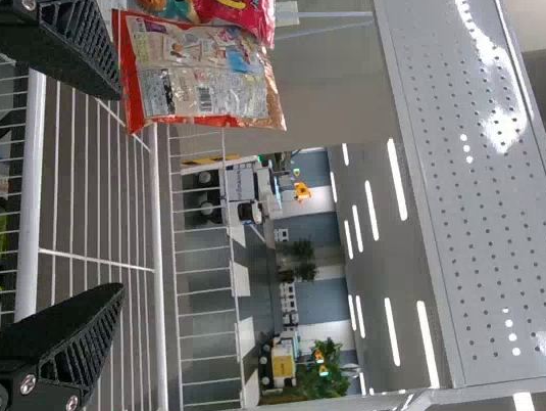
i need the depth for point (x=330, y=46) 169.6cm
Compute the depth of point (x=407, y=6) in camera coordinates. 59.8cm
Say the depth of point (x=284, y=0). 175.2cm
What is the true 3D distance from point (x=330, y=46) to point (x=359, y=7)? 22.8cm
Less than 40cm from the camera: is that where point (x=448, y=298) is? no
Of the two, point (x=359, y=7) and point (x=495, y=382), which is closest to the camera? point (x=495, y=382)
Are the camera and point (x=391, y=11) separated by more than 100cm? no
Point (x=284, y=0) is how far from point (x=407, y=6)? 131.5cm
